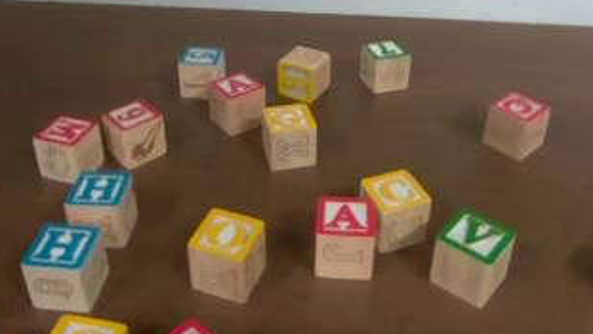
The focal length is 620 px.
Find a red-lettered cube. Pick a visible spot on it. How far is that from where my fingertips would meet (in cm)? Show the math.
Where the fingertips would meet: pixel (286, 310), depth: about 9.5 cm
Red-lettered cube: pixel (69, 149), depth: about 37.9 cm
Ahead = object depth - fingertip depth = 37.9 - 9.5 = 28.4 cm
Right of the fingertips: about -13.6 cm
Down from the fingertips: about 0.2 cm
Distance = sqrt(ahead^2 + right^2 + down^2) = sqrt(28.4^2 + (-13.6)^2 + 0.2^2) = 31.5 cm
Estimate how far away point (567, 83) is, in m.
0.509
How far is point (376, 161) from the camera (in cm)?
41.5
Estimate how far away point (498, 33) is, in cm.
59.5
